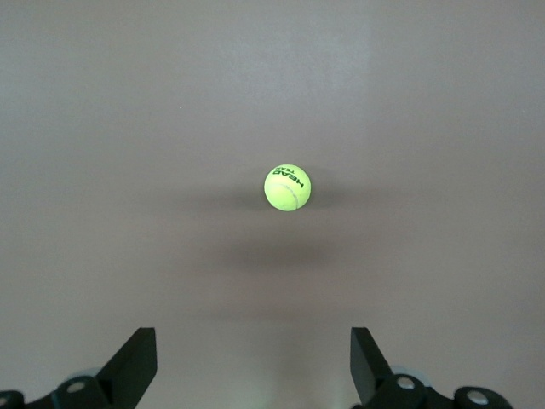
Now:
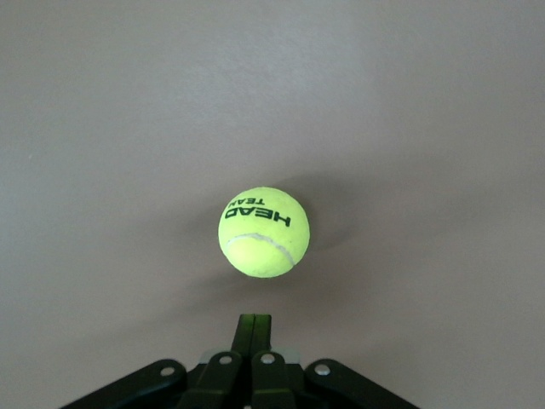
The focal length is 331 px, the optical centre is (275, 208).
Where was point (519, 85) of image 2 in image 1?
[437, 156]
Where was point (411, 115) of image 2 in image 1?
[380, 153]
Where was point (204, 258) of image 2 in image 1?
[250, 192]
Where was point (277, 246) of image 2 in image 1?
[293, 194]
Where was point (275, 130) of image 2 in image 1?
[309, 138]
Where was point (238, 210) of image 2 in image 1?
[280, 172]
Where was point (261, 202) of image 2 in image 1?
[292, 172]
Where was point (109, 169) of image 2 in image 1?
[218, 130]
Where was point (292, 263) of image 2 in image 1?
[296, 206]
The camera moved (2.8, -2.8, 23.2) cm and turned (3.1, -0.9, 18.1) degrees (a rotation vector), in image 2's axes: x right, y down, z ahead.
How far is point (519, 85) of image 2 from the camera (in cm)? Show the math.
Same point in image 1: (437, 156)
Lens distortion: small
Corrected for the turn = (437, 156) rotated by (-3.1, 0.9, -18.1) degrees = (420, 125)
Parallax in x = 420 - 519 = -99 px
Pixels from centre = 420 - 275 = 145 px
Depth = (focal length · move right - pixels from centre · move ahead) / parallax = (331 · 2.8 - 145 · 23.2) / (-99) = (926.8 - 3364) / (-99) = -2437.2 / (-99) = 24.6 cm
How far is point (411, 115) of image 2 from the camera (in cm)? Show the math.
Same point in image 1: (380, 153)
Lens distortion: small
Corrected for the turn = (380, 153) rotated by (-3.1, 0.9, -18.1) degrees = (365, 140)
Parallax in x = 365 - 411 = -46 px
Pixels from centre = 365 - 275 = 90 px
Depth = (focal length · move right - pixels from centre · move ahead) / parallax = (331 · 2.8 - 90 · 23.2) / (-46) = (926.8 - 2088) / (-46) = -1161.2 / (-46) = 25.2 cm
